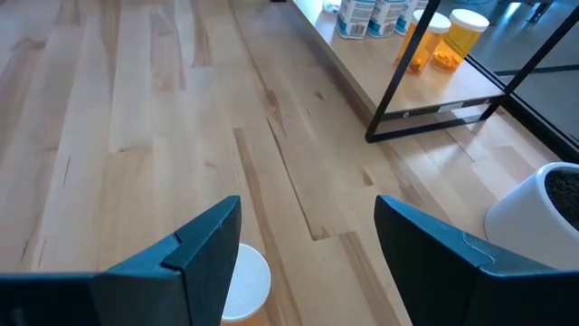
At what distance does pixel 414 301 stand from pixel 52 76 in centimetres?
45.6

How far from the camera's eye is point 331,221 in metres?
0.28

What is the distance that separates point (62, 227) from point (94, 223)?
0.02 metres

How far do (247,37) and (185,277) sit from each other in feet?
1.56

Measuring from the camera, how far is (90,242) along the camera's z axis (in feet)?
0.78

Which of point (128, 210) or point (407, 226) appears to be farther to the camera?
point (128, 210)

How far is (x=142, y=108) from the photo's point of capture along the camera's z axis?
0.35 meters

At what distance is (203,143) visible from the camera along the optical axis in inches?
12.64

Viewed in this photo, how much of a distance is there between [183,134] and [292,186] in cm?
13.5

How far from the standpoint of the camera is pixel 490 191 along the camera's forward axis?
0.33m

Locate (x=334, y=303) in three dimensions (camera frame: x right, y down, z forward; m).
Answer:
(0.036, 0.109, 0.231)

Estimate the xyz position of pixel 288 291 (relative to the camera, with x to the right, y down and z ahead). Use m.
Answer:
(0.000, 0.100, 0.233)

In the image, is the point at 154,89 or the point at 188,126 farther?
the point at 154,89

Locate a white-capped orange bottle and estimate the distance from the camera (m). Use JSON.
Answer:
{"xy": [242, 289], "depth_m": 0.168}

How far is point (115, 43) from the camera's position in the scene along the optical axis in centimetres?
42.5

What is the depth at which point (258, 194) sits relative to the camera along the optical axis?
0.944 feet

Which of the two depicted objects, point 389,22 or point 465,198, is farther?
point 389,22

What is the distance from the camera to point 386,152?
345mm
